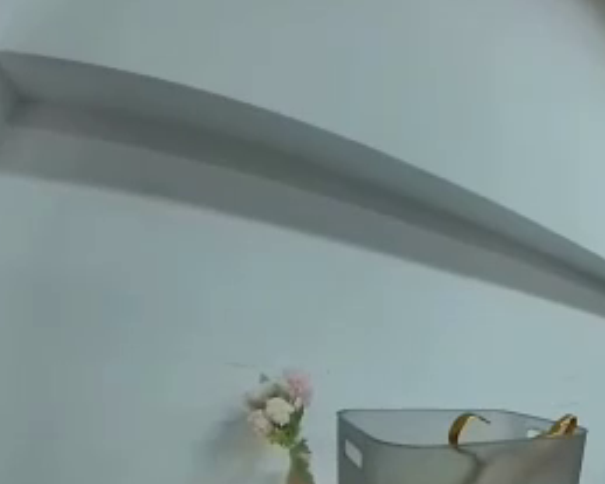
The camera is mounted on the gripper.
(1) Could you work out the distance between the spot at [554, 319] and the spot at [456, 328], in centimetres?
Solution: 44.7 cm
(2) So how far away from us is the spot at [540, 405] in this picture, in centimetres?
Solution: 84.9 cm
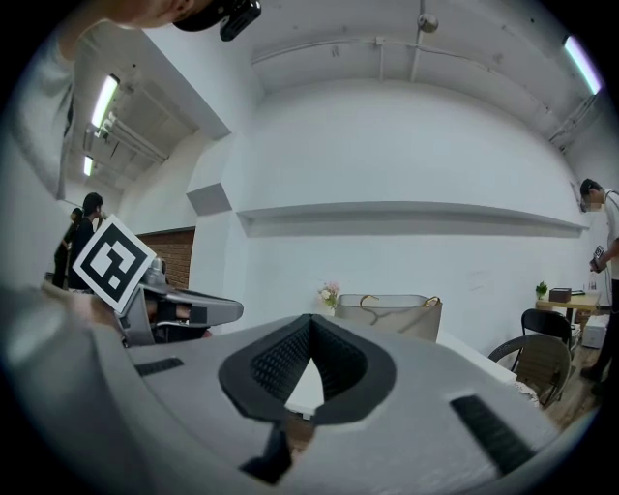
(3) Could you work out the distance between the spot at [239, 243] and the spot at [426, 283], in centimetres?
Solution: 127.1 cm
(4) So how far away from us is the spot at [426, 283] in this picture, in centimetres?
Solution: 74.2 cm
